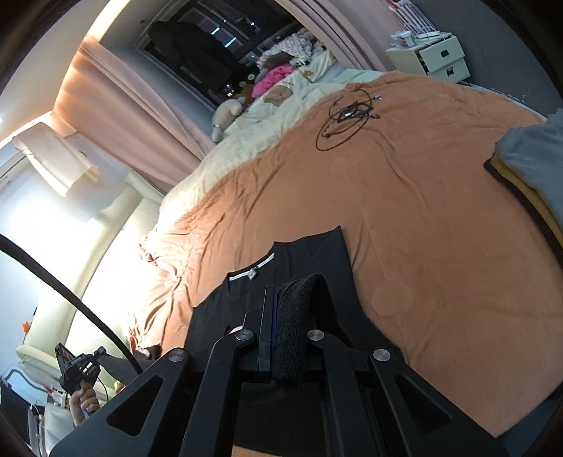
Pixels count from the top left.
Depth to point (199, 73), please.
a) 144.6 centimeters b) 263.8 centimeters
a

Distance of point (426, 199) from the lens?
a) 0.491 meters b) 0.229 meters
b

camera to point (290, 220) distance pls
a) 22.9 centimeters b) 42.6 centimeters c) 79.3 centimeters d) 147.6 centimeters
b

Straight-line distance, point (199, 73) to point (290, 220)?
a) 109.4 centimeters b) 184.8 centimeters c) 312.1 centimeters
b

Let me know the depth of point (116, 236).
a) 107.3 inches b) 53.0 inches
b

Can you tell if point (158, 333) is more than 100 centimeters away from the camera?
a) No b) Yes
a

